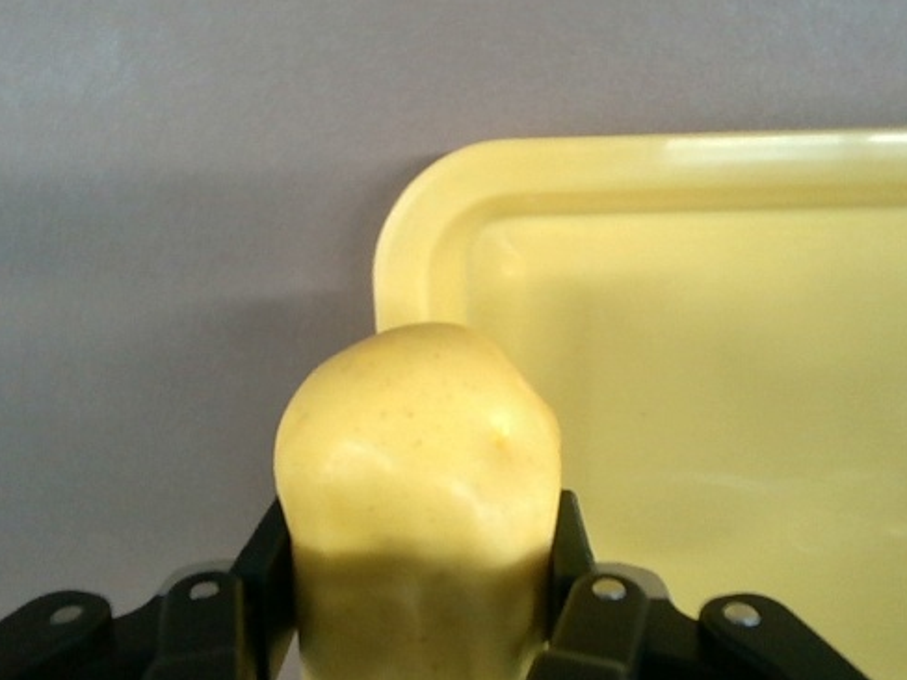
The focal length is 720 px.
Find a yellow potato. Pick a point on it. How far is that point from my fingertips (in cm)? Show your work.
Where the fingertips would meet: pixel (427, 558), depth ≈ 16.4 cm
Yellow potato: pixel (419, 450), depth ≈ 11.9 cm
Ahead = object depth - fingertip depth = 11.9 - 16.4 = -4.5 cm
Right of the fingertips ≈ 0.2 cm
Down from the fingertips ≈ -3.5 cm
Total distance = √(ahead² + right² + down²) = √((-4.5)² + 0.2² + (-3.5)²) = 5.7 cm
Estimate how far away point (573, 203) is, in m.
0.207
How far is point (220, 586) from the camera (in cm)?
11.6
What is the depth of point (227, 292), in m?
0.224
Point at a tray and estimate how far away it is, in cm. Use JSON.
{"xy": [787, 335], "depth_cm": 22.0}
